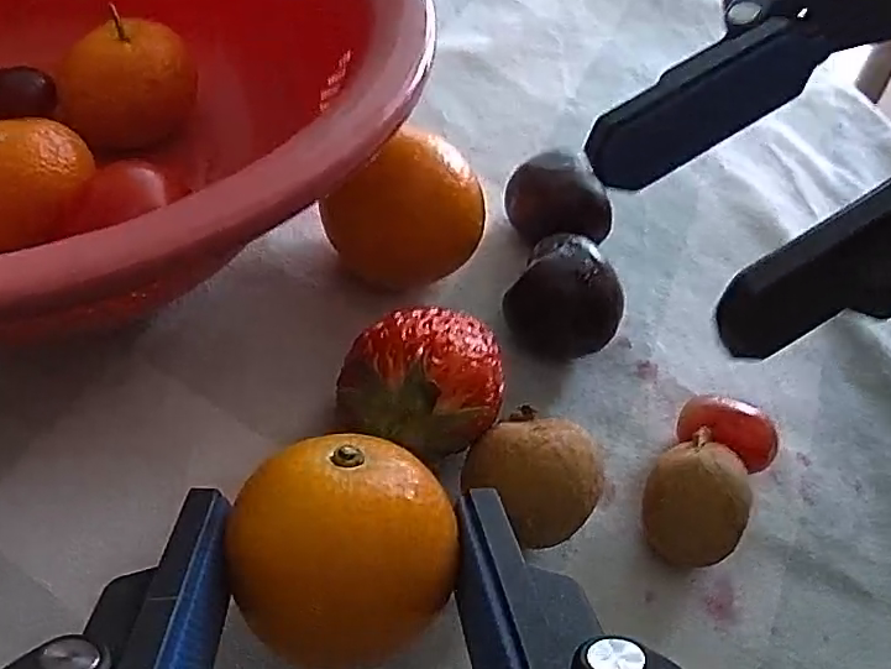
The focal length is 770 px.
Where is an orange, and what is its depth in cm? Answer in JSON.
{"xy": [339, 533], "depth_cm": 10.2}
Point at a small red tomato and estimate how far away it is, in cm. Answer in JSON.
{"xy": [730, 422], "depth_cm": 16.1}
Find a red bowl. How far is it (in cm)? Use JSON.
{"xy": [304, 20], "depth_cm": 20.0}
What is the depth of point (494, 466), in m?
0.14
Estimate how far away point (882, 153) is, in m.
0.27
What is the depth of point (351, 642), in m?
0.10
